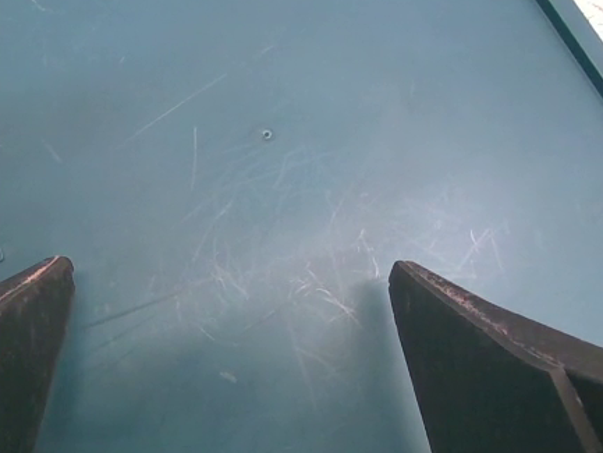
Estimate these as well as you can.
distance camera point [353, 46]
(Unit: m)
0.185m
Please estimate how far point [66, 141] lies from point [472, 386]. (Unit: m)
0.137m
Roughly how far is point [564, 78] from point [38, 96] in the actual scene? (Unit: m)
0.176m
How distant is point [353, 46] from point [495, 84]? (Unit: m)
0.048m
